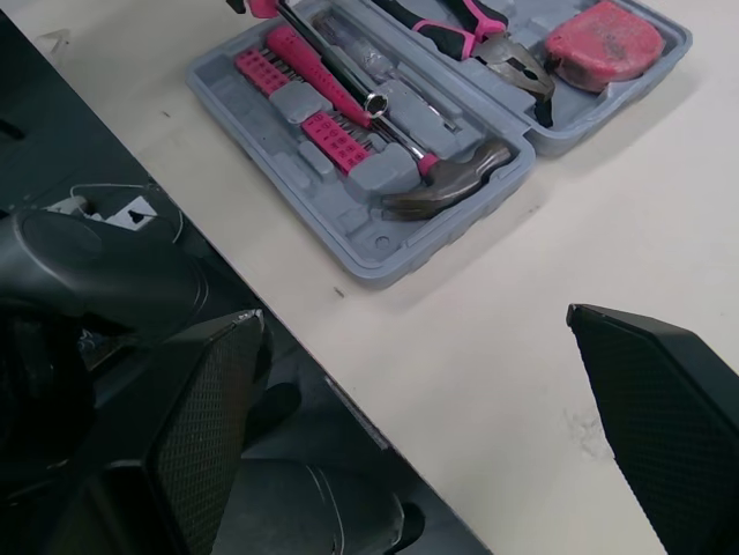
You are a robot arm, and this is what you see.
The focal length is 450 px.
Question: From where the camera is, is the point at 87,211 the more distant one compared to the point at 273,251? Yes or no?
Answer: yes

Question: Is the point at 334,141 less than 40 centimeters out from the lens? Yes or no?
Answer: yes

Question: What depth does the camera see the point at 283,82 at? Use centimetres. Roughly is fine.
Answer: 29 centimeters

